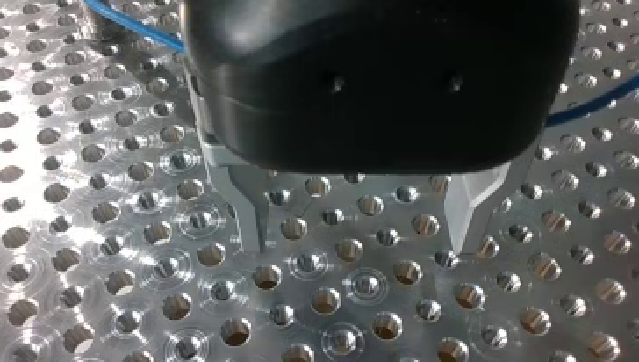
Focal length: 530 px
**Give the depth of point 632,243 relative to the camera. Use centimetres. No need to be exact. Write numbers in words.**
eighteen centimetres

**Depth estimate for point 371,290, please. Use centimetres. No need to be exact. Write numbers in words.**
seventeen centimetres

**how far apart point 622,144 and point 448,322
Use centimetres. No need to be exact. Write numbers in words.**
eleven centimetres

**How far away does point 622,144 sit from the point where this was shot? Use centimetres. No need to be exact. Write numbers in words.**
twenty-one centimetres

